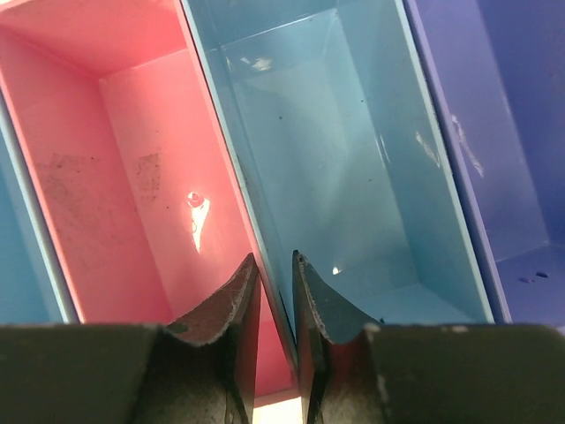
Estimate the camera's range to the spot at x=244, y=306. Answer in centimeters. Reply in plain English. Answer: Relative to the camera, the spot at x=244, y=306 sits at a depth of 9 cm.
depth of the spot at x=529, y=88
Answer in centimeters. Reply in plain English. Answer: The estimated depth of the spot at x=529, y=88 from the camera is 19 cm.
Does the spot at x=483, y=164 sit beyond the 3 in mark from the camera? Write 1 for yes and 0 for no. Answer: 1
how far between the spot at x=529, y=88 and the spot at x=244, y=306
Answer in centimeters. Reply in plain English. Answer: The distance of the spot at x=529, y=88 from the spot at x=244, y=306 is about 20 cm.
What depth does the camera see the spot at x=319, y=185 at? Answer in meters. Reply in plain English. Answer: The camera is separated from the spot at x=319, y=185 by 0.20 m.
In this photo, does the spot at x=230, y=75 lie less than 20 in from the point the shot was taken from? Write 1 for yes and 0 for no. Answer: 1
